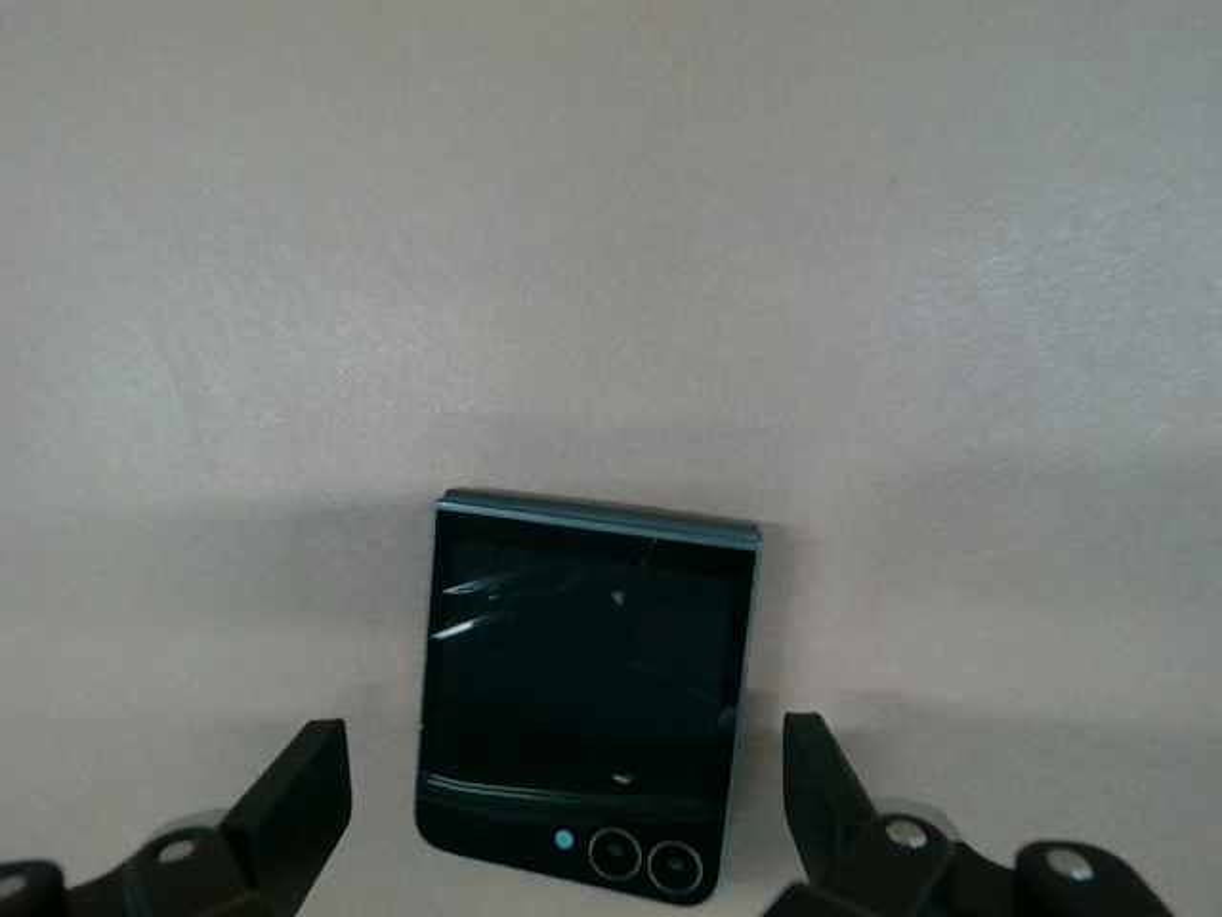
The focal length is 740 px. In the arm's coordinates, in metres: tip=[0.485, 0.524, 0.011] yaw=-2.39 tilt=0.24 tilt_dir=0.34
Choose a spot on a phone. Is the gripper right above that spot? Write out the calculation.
Phone: at (583, 650)
Where the gripper would land: (567, 730)
Offset right in the image ~ 0.006 m
Offset up in the image ~ 0.021 m
Image right, in the arm's axes = (cos(yaw), sin(yaw)) = (cos(-2.39), sin(-2.39)) = (-0.731, -0.683)
Image up, in the arm's axes = (-sin(yaw), cos(yaw)) = (0.683, -0.731)
Move = offset right * image right + offset up * image up = 0.006 * (-0.731, -0.683) + 0.021 * (0.683, -0.731) = (0.010, -0.019) m
New position = tip + move = (0.485, 0.524) + (0.010, -0.019) = (0.495, 0.505) m
Distance to move = sqrt(0.010**2 + (-0.019)**2) = 0.021 m
Lined up (within 0.02 m)? 0.021 >= 0.02, so no
